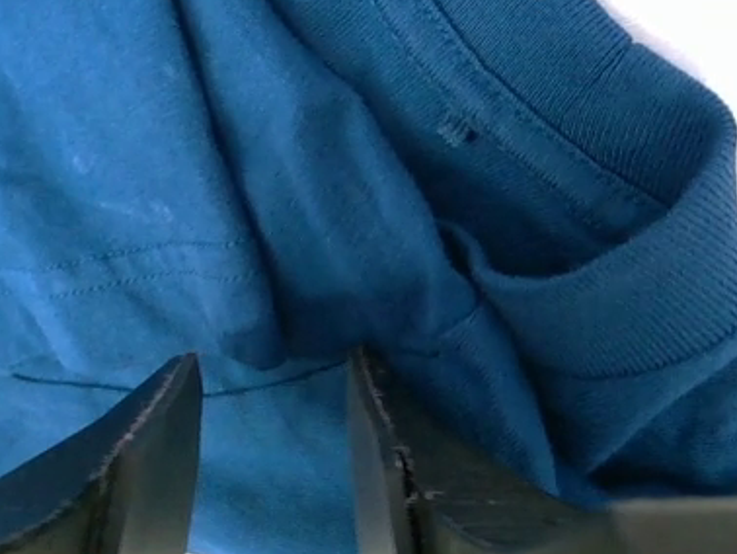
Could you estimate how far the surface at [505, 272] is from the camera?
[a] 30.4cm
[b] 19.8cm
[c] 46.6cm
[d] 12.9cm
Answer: d
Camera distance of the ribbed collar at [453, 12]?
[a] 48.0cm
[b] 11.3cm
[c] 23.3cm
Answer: b
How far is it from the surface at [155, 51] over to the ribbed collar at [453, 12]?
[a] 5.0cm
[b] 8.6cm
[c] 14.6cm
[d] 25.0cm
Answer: a
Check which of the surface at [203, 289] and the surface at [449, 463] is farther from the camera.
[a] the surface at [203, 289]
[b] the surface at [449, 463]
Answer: a
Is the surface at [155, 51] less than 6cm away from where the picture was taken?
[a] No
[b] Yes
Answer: a
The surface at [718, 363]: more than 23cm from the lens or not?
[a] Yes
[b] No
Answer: b
